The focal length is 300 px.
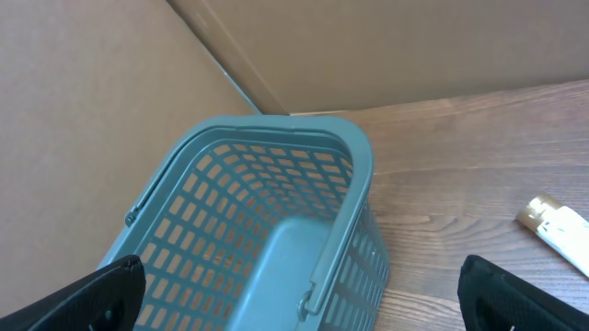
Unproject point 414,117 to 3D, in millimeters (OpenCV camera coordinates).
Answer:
(241, -99, 602)

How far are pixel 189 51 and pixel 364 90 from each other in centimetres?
42.0

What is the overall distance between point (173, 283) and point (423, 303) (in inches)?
14.08

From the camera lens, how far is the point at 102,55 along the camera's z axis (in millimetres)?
541

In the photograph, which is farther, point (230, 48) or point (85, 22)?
point (230, 48)

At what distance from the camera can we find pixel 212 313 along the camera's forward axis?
1.573ft

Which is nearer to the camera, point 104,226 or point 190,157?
point 190,157

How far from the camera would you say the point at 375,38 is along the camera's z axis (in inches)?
21.80

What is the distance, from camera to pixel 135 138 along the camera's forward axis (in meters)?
0.59

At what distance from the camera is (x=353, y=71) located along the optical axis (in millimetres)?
636

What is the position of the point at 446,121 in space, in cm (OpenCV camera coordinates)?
(28.4, -8.3, 55.9)

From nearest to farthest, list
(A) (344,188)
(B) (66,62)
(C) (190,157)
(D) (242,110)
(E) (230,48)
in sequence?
1. (A) (344,188)
2. (C) (190,157)
3. (B) (66,62)
4. (E) (230,48)
5. (D) (242,110)

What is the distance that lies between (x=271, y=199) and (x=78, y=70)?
0.40 m

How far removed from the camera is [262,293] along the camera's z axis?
526mm

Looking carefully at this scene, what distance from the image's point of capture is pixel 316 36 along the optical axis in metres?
0.60

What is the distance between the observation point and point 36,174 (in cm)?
45.3

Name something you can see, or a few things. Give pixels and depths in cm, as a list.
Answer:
- grey-blue plastic basket (358,165): 25.5 cm
